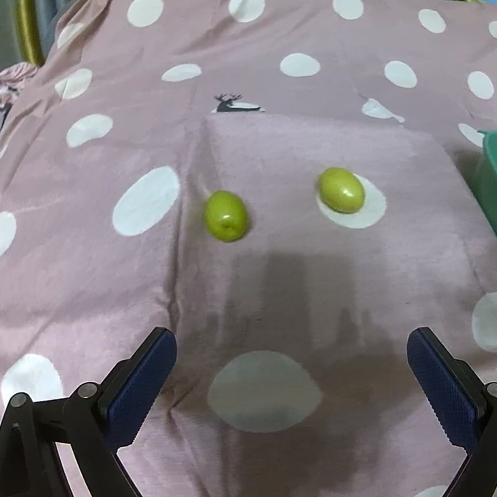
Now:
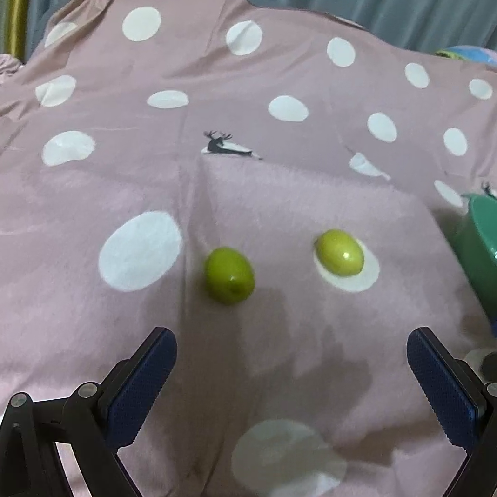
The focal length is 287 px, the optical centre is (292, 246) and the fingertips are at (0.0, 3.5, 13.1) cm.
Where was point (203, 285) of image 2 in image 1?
[201, 225]
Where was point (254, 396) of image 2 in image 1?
[243, 326]
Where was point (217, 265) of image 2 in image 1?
[212, 206]
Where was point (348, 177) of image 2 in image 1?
[354, 121]
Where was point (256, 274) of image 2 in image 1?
[257, 215]
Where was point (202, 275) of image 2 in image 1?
[201, 216]
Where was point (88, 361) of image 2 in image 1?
[98, 296]
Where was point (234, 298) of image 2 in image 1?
[230, 236]
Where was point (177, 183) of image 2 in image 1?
[182, 142]
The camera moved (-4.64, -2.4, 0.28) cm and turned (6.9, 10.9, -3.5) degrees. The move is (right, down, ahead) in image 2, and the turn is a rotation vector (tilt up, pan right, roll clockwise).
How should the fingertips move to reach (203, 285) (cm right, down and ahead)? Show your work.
Match in image 1: (201, 225)
Lens distortion: small
With the camera's turn undone = (201, 225) rotated by (-6.9, -10.9, 3.5) degrees = (137, 252)
Disparity in x = 137 - 203 = -66 px
Pixels from centre = 137 - 292 = -155 px
Depth = (focal length · move right - pixels from centre · move ahead) / disparity = (287 · (-4.64) - (-155) · 0.28) / (-66) = (-1331.68 - (-43.4)) / (-66) = -1288.28 / (-66) = 19.5 cm
Right of the camera ≈ -6.3 cm
Down from the camera ≈ 2.8 cm
Offset = (right, down, depth) - fingertips = (-6.3, 2.8, 19.5) - (0.0, 3.5, 13.1) = (-6.3, -0.7, 6.4) cm
Would the fingertips close on that exact spot? no
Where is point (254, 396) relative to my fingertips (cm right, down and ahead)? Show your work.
Match in image 1: (243, 326)
Lens distortion: noticeable, but triangulation still works here
With the camera's turn undone = (243, 326) rotated by (-6.9, -10.9, 3.5) degrees = (174, 365)
Disparity in x = 174 - 254 = -80 px
Pixels from centre = 174 - 292 = -118 px
Depth = (focal length · move right - pixels from centre · move ahead) / disparity = (287 · (-4.64) - (-118) · 0.28) / (-80) = (-1331.68 - (-33.04)) / (-80) = -1298.64 / (-80) = 16.2 cm
Right of the camera ≈ -2.4 cm
Down from the camera ≈ 9.4 cm
Offset = (right, down, depth) - fingertips = (-2.4, 9.4, 16.2) - (0.0, 3.5, 13.1) = (-2.4, 5.9, 3.1) cm
Would the fingertips close on that exact spot? no
